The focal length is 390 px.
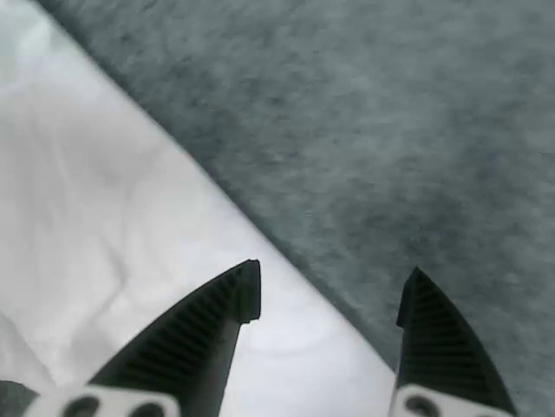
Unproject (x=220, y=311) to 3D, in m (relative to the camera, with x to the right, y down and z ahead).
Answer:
(-0.018, 0.028, 0.107)

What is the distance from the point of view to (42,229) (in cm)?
19.6

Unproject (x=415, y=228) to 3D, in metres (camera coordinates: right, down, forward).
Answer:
(0.072, 0.011, 0.218)

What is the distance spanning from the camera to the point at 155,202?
0.654ft

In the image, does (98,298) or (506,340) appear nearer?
(98,298)

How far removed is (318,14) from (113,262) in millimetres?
164

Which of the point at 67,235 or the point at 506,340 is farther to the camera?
the point at 506,340

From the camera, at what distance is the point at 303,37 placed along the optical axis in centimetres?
20.0

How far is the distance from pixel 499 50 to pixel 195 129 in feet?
0.551

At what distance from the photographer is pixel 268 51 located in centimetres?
19.9

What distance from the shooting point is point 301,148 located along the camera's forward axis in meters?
0.207

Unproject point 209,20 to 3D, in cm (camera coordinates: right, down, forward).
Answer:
(-3.8, -9.3, 19.4)

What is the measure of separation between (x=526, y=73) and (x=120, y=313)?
25.2 centimetres

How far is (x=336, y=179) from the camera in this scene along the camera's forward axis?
0.691ft

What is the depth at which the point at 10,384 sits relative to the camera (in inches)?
8.01

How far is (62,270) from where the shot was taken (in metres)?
0.198

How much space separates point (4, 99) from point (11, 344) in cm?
12.3

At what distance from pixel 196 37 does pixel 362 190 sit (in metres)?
0.115

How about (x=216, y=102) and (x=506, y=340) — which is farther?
(x=506, y=340)

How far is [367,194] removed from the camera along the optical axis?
21.3 centimetres

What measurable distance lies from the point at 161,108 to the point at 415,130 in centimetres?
13.4
